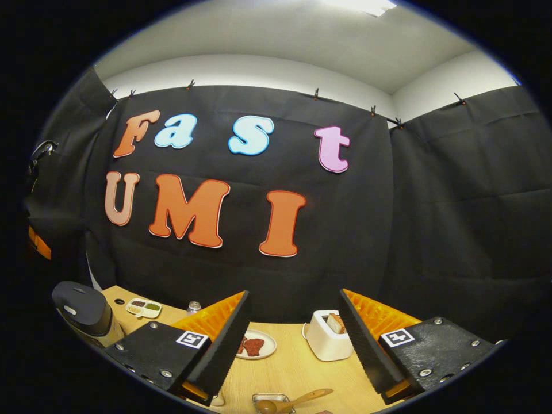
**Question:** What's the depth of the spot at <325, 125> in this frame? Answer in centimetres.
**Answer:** ~91.8 cm

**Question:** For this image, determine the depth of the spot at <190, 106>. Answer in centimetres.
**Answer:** ~83.1 cm

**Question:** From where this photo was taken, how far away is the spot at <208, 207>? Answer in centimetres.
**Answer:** ~78.2 cm

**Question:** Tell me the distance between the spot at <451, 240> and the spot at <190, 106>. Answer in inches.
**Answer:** ~58.9 in

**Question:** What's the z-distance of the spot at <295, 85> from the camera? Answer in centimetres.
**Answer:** ~142.0 cm

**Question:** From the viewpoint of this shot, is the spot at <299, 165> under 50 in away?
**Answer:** yep

